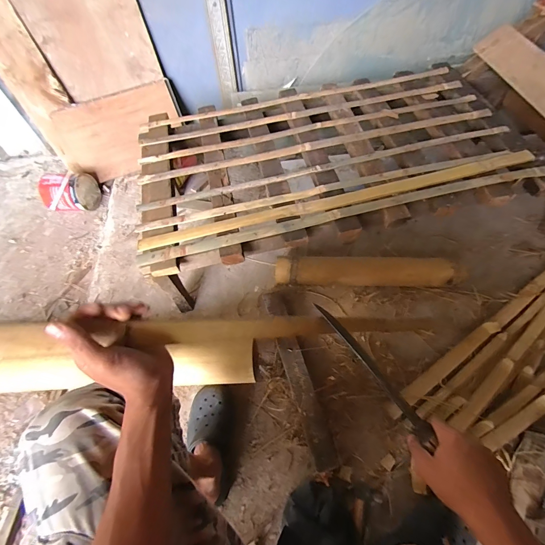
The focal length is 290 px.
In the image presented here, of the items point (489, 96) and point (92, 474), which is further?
point (489, 96)

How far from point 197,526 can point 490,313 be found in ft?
3.075

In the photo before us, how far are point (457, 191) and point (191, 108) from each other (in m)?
1.187

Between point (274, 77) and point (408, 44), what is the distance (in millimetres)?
544

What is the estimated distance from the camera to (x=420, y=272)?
901 millimetres

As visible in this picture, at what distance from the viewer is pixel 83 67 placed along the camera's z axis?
1.119 meters

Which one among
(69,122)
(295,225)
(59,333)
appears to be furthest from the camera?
(69,122)

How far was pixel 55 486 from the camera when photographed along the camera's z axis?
1.083 feet

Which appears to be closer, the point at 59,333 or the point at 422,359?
the point at 59,333

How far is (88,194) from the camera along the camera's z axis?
1.276 metres

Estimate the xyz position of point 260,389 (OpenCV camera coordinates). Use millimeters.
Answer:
(-35, 336, 832)

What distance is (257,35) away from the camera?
3.754ft

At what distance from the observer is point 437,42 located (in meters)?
1.165

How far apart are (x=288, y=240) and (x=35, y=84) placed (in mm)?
1210

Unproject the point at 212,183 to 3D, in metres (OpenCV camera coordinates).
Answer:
(-0.175, -0.264, 0.867)

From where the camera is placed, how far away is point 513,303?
892 mm

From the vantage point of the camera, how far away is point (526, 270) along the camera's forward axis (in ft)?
3.287

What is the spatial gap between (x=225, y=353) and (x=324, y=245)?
581 millimetres

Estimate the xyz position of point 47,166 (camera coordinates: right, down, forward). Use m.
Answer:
(-1.121, -0.527, 1.473)

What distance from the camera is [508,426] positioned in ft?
2.374

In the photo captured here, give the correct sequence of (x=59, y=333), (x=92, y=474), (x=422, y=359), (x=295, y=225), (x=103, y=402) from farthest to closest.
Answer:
1. (x=422, y=359)
2. (x=295, y=225)
3. (x=103, y=402)
4. (x=92, y=474)
5. (x=59, y=333)

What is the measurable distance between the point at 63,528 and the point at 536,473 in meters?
0.909

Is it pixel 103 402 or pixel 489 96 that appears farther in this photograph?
pixel 489 96
